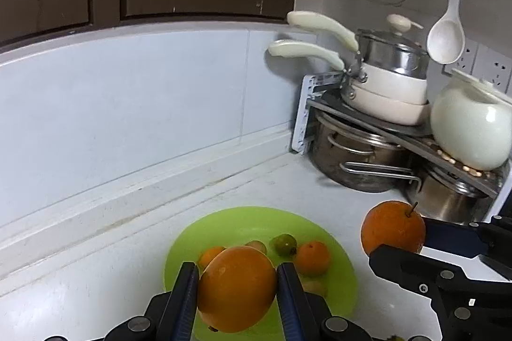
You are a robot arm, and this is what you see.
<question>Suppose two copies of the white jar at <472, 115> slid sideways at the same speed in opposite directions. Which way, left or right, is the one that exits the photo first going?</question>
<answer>Right</answer>
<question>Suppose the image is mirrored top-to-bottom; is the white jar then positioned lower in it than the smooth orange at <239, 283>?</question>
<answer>Yes</answer>
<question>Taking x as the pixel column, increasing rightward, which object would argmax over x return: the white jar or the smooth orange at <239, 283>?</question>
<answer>The white jar</answer>
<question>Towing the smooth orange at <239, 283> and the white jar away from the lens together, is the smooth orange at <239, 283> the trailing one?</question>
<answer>Yes</answer>
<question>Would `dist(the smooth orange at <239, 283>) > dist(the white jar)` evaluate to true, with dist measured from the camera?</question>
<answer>No</answer>
